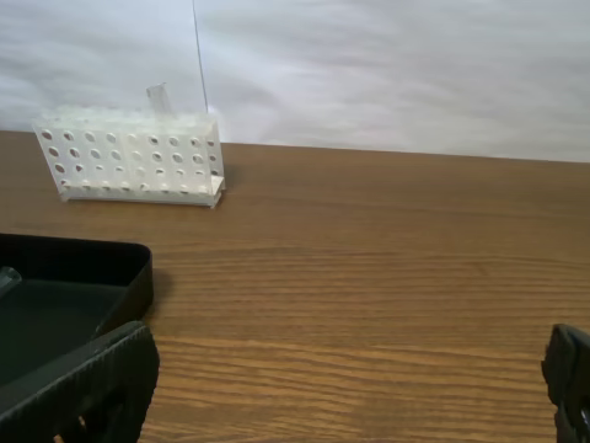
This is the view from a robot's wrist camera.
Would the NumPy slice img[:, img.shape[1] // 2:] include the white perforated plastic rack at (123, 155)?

no

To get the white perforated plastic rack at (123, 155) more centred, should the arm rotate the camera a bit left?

yes

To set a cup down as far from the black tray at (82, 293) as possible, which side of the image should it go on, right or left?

right

